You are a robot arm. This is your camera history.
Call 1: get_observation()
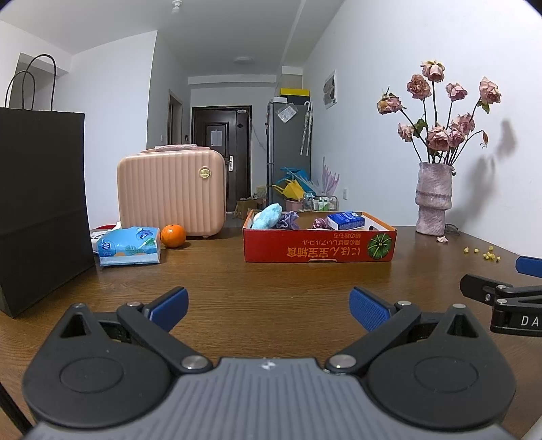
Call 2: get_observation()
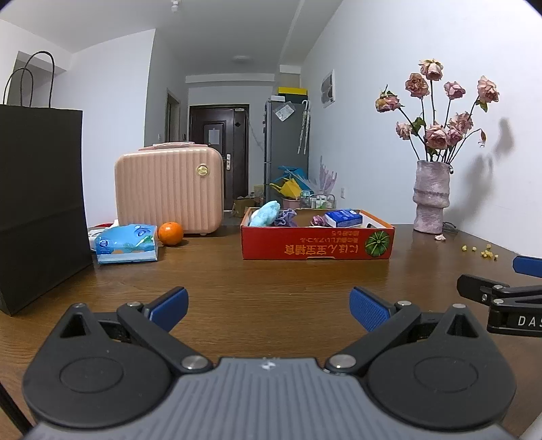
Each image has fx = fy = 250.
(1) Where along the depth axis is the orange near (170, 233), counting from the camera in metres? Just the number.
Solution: 0.57
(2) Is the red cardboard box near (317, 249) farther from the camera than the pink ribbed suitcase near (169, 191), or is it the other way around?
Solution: pink ribbed suitcase
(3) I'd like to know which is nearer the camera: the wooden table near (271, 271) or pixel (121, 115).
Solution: wooden table near (271, 271)
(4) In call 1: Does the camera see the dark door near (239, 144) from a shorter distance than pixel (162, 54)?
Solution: no
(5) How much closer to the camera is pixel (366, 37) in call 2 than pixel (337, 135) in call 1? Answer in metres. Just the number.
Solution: 0.87
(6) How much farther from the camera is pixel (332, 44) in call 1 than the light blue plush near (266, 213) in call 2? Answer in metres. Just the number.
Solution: 1.50
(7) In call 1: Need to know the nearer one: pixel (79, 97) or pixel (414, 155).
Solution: pixel (414, 155)
